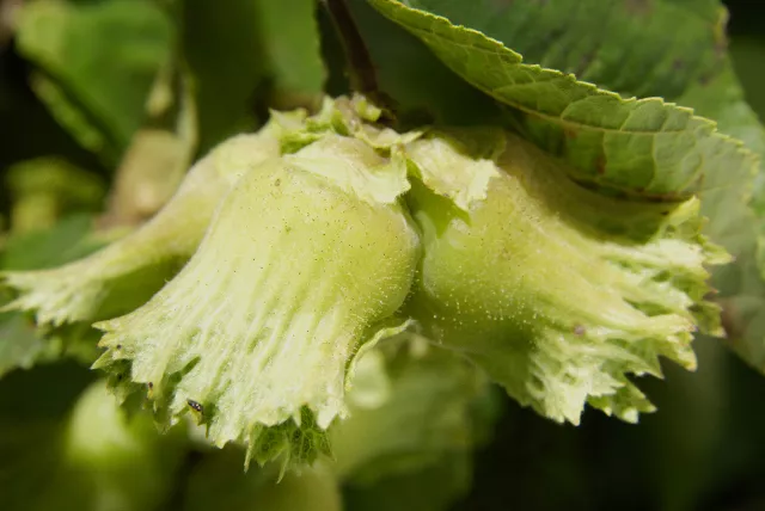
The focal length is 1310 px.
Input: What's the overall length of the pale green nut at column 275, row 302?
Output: 1.5 inches
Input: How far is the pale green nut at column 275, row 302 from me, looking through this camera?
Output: 5.6 inches
